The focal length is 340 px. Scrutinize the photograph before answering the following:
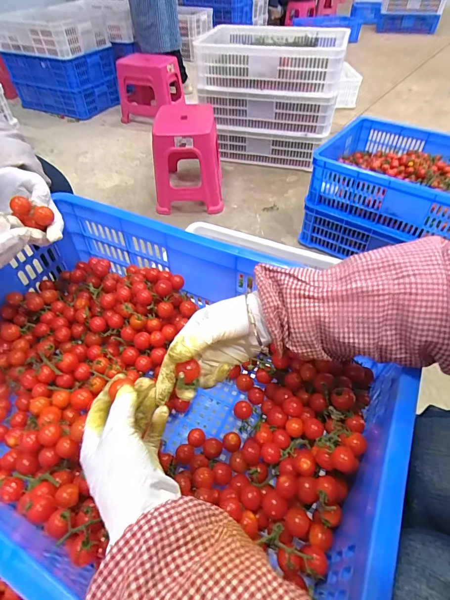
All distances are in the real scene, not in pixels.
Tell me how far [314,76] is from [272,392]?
55.27 inches

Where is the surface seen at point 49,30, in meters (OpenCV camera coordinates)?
(-0.995, -1.527, 1.899)

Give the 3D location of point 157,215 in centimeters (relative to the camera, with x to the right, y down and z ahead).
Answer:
(-28.3, -35.3, 140.6)

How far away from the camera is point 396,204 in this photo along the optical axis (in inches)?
38.13

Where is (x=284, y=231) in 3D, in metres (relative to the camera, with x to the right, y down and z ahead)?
(0.234, -0.271, 1.326)

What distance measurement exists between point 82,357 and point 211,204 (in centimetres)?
102.5

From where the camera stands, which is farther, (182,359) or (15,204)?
(15,204)

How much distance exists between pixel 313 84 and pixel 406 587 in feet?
5.262

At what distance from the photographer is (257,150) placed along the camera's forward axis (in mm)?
1665

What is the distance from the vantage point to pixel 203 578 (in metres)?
0.190

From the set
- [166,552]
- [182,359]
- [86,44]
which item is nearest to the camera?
[166,552]

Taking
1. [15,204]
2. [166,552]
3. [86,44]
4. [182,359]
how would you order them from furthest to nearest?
[86,44], [15,204], [182,359], [166,552]

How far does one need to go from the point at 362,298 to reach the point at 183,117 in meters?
1.247

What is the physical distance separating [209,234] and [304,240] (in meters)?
0.382

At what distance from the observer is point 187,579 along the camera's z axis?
0.190 m

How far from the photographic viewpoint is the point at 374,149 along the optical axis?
1274 mm

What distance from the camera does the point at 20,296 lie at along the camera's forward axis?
0.554m

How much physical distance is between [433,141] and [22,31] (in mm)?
2326

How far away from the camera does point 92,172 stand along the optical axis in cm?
169.9

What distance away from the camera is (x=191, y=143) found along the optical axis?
122.3cm

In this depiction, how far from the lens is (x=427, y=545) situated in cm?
29.1

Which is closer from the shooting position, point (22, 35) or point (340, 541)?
point (340, 541)

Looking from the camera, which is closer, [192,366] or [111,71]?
[192,366]
